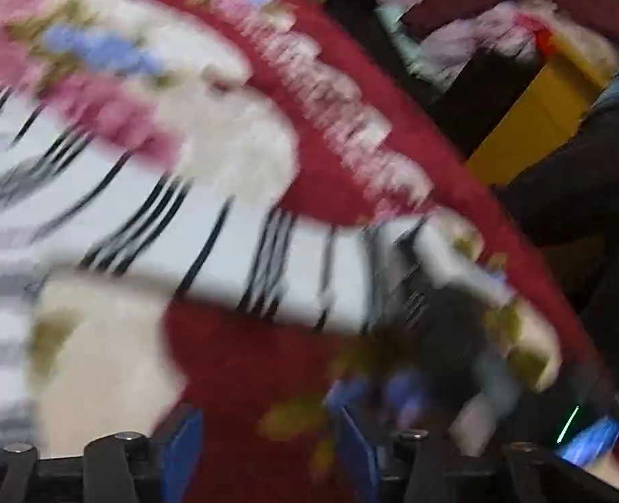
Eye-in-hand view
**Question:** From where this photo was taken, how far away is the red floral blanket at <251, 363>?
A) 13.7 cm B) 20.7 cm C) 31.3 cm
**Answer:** C

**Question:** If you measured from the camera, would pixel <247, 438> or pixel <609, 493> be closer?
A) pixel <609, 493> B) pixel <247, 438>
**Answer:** A

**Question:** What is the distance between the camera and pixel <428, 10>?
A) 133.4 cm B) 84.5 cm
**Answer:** A

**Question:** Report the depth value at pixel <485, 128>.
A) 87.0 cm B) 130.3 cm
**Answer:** B

